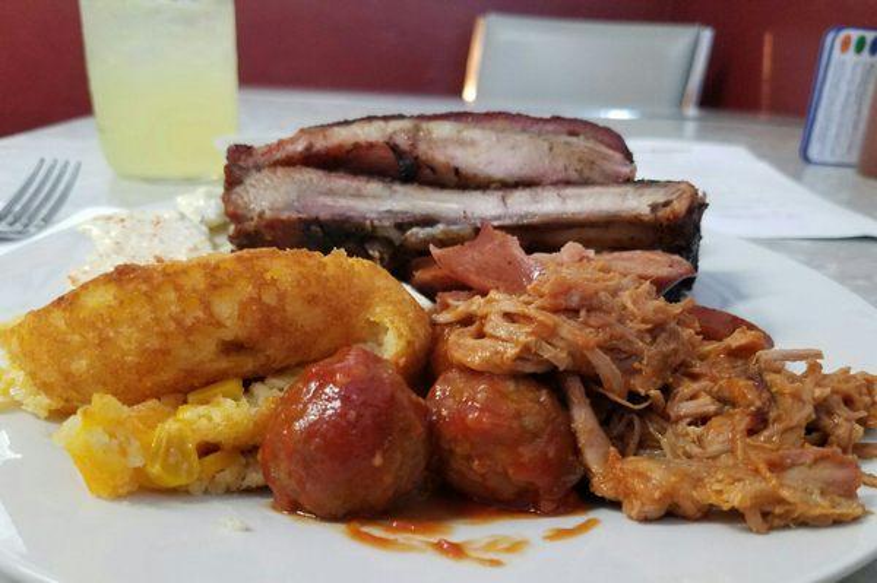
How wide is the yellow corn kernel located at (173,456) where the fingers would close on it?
0.9cm

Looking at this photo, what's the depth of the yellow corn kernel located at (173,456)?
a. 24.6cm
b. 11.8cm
a. 24.6cm

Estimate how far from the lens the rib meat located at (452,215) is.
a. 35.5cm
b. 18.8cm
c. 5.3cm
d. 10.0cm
a. 35.5cm

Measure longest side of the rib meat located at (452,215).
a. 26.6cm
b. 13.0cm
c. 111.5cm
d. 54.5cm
b. 13.0cm

